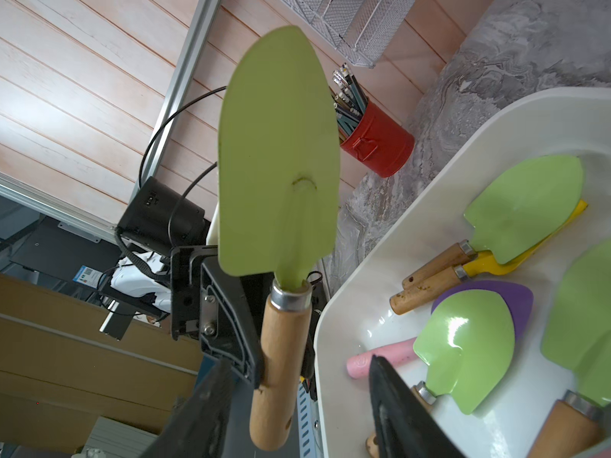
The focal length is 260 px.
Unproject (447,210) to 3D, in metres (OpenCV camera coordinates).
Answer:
(0.158, -0.020, 0.288)

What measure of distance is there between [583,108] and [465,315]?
176mm

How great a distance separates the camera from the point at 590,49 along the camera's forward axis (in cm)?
26.0

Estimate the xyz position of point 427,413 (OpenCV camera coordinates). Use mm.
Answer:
(32, 45, 67)

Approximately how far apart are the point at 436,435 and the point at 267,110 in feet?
0.320

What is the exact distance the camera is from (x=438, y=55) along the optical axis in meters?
0.537

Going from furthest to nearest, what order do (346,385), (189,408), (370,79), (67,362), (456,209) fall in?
(67,362)
(370,79)
(346,385)
(456,209)
(189,408)

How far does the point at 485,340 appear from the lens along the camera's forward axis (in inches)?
8.75

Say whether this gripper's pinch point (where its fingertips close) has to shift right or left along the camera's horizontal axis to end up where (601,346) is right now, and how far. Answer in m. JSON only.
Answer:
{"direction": "right", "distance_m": 0.188}

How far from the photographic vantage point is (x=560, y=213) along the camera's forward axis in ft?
0.662

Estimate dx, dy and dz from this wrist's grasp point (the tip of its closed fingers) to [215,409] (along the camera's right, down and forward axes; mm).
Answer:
(-27, 1, -19)

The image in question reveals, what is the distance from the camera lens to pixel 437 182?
0.270 metres

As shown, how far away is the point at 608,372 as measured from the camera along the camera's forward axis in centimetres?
15.7

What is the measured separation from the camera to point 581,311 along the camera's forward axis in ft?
0.591

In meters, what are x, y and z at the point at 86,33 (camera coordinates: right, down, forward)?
(-0.423, -0.354, 0.486)

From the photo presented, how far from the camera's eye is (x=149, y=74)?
0.522 metres

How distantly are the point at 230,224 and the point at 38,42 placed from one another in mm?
714

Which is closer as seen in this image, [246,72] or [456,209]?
[246,72]

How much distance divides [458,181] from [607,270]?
0.129 m

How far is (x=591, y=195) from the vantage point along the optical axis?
208 millimetres

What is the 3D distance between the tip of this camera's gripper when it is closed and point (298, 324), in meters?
0.023

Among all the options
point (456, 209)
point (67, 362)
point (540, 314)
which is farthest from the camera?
point (67, 362)

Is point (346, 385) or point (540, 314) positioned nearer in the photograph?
point (540, 314)

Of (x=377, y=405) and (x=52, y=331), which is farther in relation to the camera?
(x=52, y=331)

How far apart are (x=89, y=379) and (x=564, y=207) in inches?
98.34

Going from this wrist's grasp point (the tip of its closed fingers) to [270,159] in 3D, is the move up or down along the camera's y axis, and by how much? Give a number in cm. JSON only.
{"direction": "up", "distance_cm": 7.3}

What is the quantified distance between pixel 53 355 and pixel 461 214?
8.352 ft
